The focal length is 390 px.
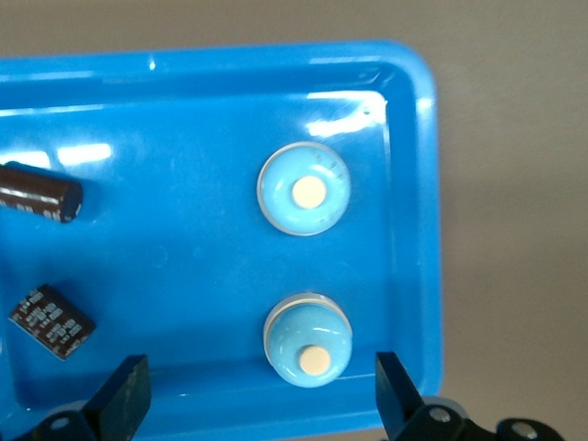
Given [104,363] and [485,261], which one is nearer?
[104,363]

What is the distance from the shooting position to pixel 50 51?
0.254 meters

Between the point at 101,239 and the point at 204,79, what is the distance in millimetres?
132

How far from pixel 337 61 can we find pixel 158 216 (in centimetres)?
15.9

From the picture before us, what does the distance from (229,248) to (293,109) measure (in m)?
0.109

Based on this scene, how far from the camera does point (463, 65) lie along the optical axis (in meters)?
0.282

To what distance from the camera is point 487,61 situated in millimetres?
283

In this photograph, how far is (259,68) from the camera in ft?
0.777

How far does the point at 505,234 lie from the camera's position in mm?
299

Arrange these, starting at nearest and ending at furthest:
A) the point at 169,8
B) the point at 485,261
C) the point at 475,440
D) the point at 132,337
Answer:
1. the point at 475,440
2. the point at 169,8
3. the point at 132,337
4. the point at 485,261

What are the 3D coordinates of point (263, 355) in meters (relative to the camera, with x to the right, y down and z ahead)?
(-0.023, 0.102, 0.291)

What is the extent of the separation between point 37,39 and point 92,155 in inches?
3.32

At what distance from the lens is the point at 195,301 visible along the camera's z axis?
0.919ft

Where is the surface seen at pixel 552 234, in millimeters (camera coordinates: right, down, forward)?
(203, 11, 303)

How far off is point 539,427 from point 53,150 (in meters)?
0.295

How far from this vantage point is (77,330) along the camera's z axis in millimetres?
251

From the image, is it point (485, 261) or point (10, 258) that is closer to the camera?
point (10, 258)

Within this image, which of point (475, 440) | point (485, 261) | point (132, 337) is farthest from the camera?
point (485, 261)

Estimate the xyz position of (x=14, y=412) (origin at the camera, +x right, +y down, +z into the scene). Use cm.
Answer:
(-20.1, 13.8, 27.0)

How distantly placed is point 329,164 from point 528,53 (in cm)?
18.1

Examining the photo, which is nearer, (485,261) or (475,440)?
(475,440)

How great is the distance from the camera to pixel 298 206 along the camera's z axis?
23.9cm

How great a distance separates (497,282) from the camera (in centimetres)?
30.3
